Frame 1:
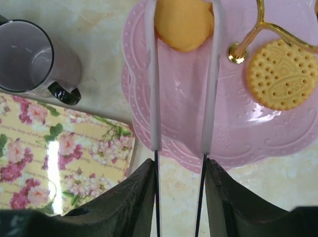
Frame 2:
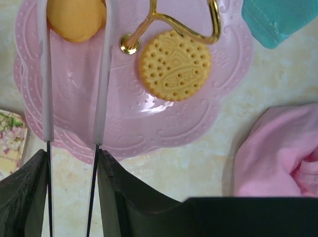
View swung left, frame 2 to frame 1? yes
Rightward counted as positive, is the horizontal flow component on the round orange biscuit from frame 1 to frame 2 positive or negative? negative
